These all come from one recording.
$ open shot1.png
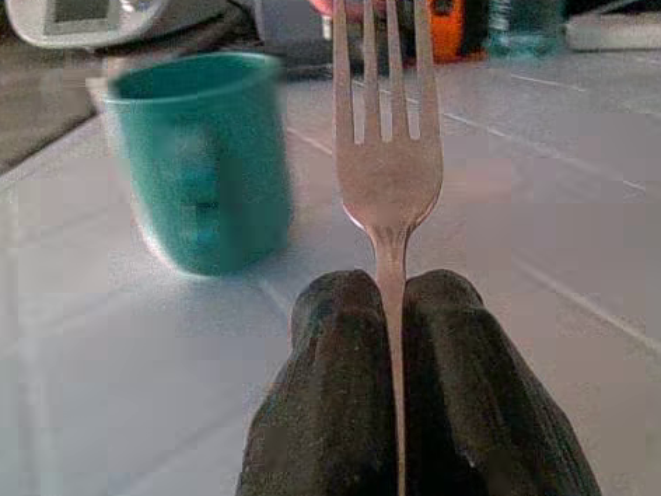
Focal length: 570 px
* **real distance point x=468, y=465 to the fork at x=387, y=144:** 7.9 centimeters.
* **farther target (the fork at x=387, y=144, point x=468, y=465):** The fork at x=387, y=144.
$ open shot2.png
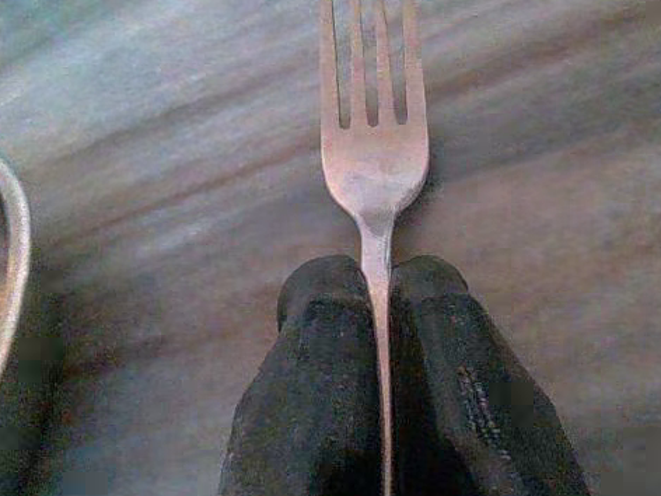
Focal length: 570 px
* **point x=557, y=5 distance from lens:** 12.5 centimeters.
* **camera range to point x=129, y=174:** 15.6 centimeters.
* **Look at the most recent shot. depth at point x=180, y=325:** 11.8 centimeters.
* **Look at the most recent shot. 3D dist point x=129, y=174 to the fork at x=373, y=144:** 7.1 centimeters.
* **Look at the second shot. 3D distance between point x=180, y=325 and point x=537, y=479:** 7.9 centimeters.
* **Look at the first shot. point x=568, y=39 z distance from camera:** 53.1 centimeters.
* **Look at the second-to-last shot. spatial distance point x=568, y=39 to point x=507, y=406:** 55.0 centimeters.
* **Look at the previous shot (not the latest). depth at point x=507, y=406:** 6.4 centimeters.
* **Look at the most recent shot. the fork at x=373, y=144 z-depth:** 12.4 centimeters.
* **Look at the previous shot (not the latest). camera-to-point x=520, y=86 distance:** 44.6 centimeters.
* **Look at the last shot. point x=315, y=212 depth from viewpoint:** 12.0 centimeters.
